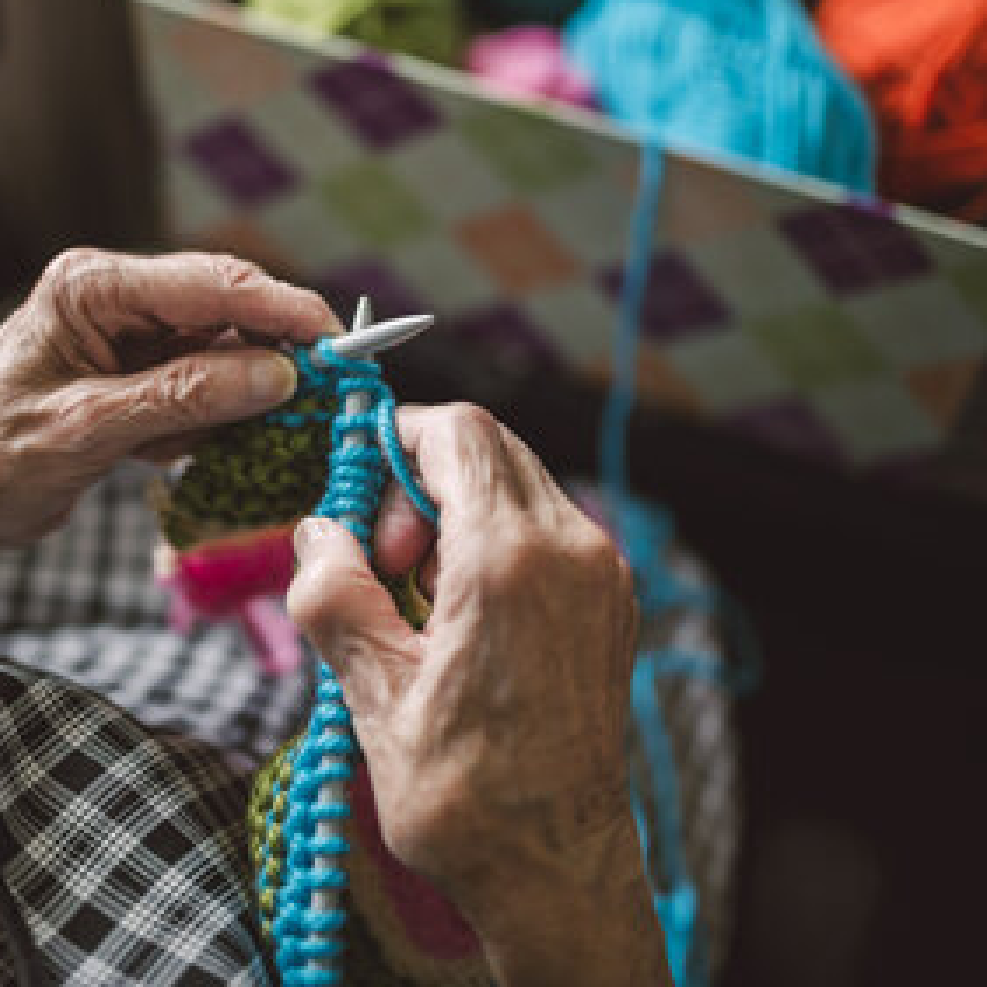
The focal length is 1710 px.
Say the depth of the white knitting needle located at (355,439). Use centimetres. Roughly is fine. Digits only.

47

